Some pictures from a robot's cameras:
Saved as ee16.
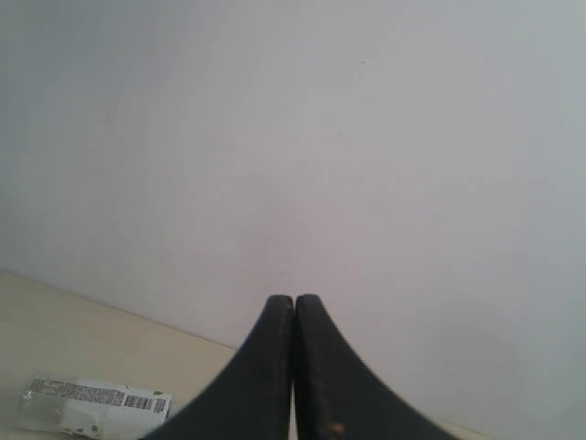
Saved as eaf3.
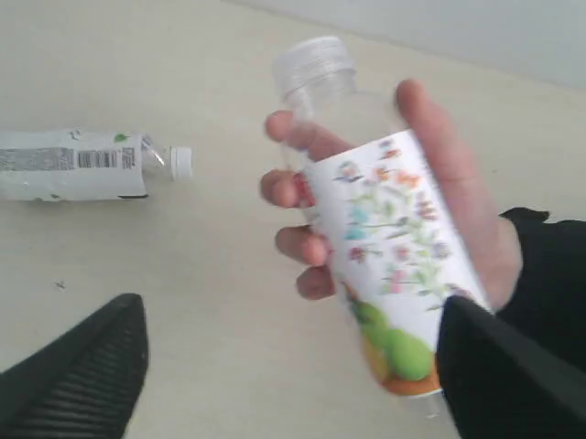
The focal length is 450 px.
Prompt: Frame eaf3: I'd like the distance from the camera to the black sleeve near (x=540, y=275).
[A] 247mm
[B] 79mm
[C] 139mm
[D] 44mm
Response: A

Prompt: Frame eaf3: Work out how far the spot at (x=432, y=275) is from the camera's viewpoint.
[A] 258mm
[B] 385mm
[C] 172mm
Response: C

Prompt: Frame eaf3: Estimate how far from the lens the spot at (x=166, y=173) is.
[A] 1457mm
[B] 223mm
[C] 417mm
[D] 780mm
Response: C

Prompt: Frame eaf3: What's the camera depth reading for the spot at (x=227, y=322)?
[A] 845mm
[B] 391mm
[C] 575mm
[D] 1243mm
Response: B

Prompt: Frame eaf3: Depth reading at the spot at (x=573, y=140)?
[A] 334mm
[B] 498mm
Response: B

